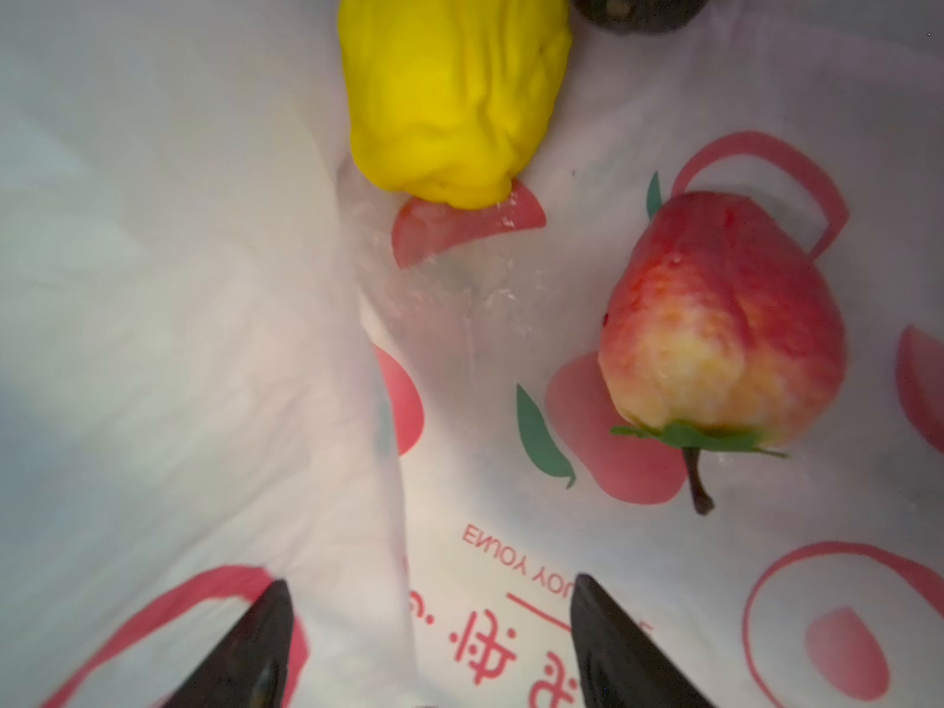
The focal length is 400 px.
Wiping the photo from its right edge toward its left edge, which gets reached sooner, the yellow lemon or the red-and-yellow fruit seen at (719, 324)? the red-and-yellow fruit
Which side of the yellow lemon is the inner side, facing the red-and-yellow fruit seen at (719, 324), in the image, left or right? right
